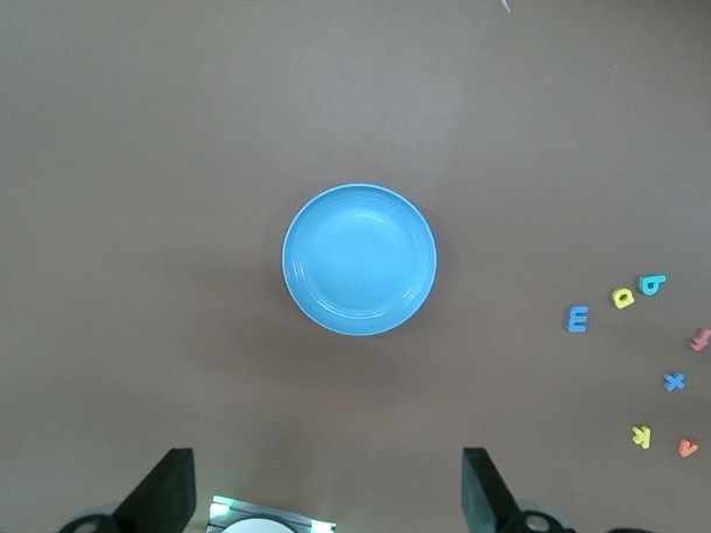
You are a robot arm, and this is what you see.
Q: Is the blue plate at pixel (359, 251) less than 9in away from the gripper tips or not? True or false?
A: False
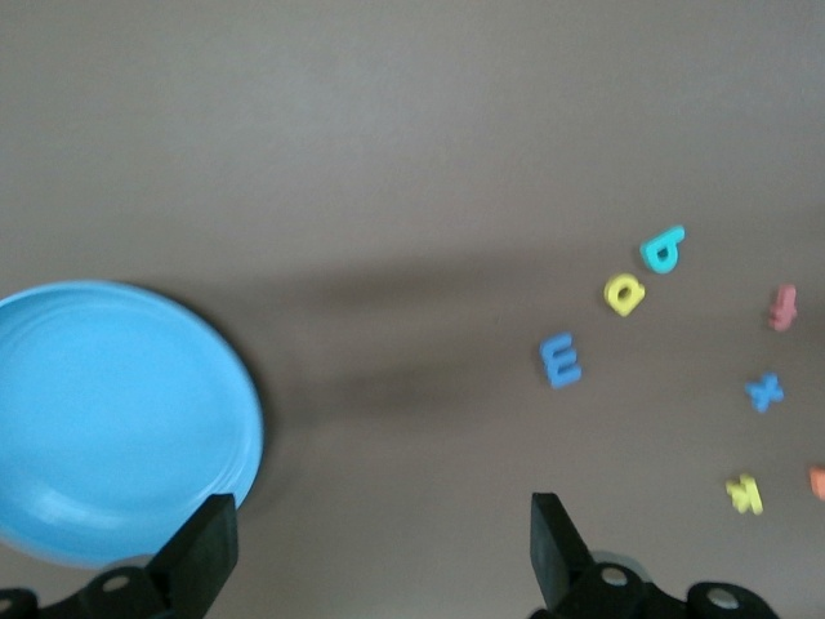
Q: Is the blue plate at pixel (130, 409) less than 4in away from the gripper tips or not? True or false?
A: False
